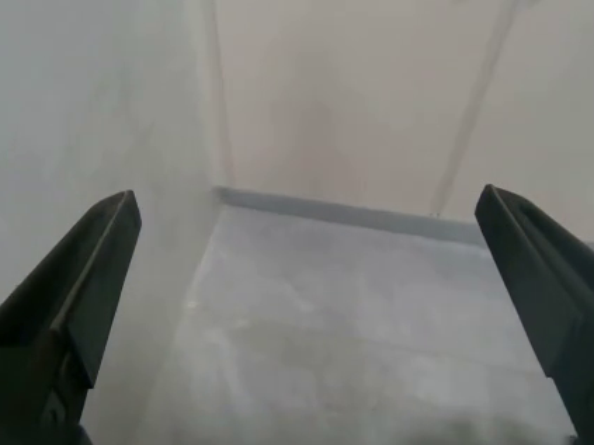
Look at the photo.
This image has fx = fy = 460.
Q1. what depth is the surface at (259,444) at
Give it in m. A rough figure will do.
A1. About 0.72 meters.

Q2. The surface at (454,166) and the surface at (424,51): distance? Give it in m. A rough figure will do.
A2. About 0.22 meters.

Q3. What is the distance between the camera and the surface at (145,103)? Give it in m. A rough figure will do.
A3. About 0.60 meters.

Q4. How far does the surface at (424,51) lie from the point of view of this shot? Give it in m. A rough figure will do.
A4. About 0.65 meters.

